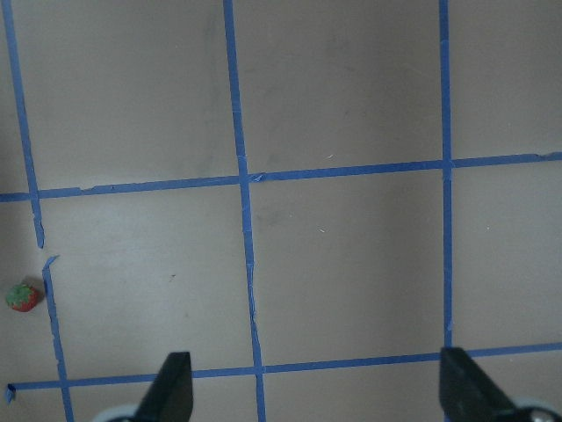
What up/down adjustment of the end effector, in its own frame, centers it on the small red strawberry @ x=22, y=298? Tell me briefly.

It's 2.8 in down in the gripper's frame.

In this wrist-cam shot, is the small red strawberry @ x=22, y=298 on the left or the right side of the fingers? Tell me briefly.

Pretty sure it's left.

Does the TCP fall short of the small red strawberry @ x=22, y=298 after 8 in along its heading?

Yep.

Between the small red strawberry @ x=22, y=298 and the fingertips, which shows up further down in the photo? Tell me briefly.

The fingertips are further down in the photo.

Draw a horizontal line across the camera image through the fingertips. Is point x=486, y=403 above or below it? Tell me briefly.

Point x=486, y=403 appears below the fingertips in the camera image.

